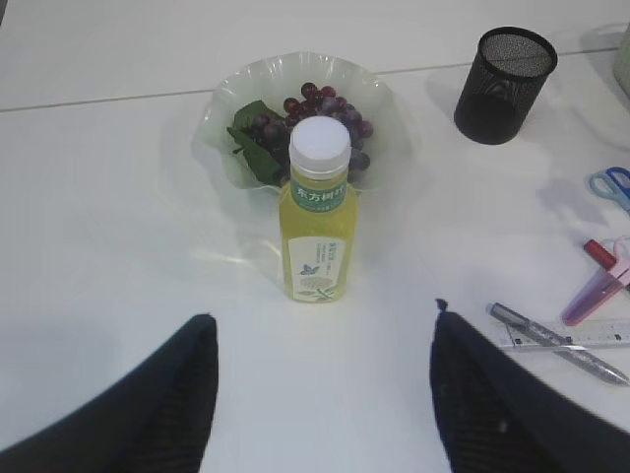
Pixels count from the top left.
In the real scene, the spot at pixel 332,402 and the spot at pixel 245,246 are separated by 6.9 inches, point to point.
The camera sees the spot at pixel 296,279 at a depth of 16.7 inches.
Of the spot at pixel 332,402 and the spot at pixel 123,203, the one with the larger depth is the spot at pixel 123,203.
